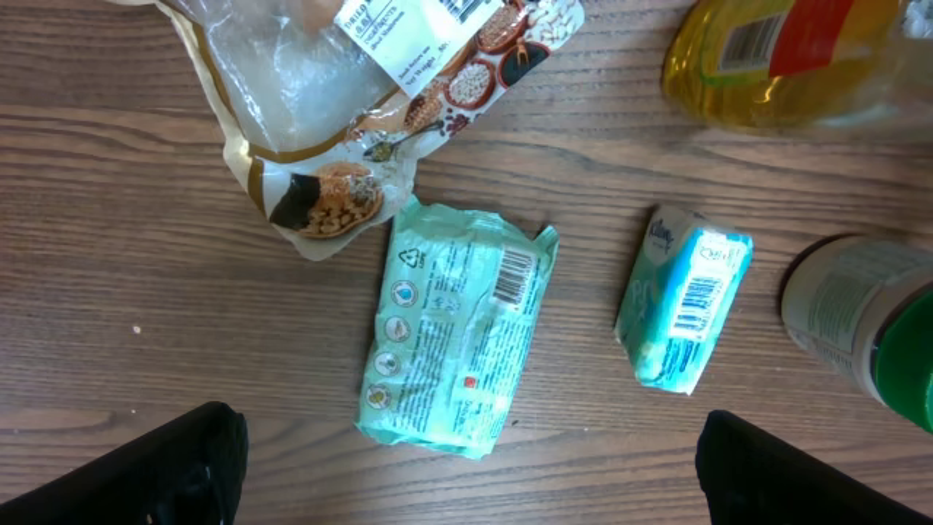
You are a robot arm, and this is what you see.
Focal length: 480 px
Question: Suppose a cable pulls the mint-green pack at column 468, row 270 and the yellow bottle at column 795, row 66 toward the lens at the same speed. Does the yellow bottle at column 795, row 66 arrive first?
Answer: yes

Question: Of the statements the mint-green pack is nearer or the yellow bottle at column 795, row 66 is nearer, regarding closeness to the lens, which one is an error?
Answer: the mint-green pack is nearer

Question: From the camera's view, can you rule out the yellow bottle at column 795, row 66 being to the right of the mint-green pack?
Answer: no

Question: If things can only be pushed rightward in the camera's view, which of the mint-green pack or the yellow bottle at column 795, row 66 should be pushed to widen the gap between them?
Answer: the yellow bottle

